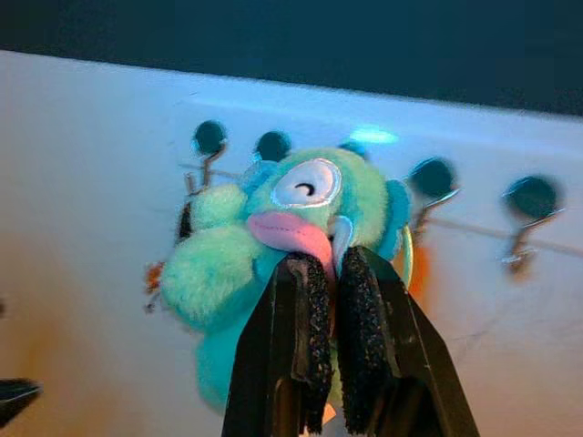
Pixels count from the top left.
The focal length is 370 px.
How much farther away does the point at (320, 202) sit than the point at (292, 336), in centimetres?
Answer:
Approx. 3.4 cm
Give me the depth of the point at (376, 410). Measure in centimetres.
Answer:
Approx. 6.9 cm
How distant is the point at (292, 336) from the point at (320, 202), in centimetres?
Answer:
Approx. 4.4 cm
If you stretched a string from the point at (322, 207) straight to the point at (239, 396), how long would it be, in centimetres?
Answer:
Approx. 5.5 cm
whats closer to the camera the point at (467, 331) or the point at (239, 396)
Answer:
The point at (239, 396)
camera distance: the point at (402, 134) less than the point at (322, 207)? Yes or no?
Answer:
No
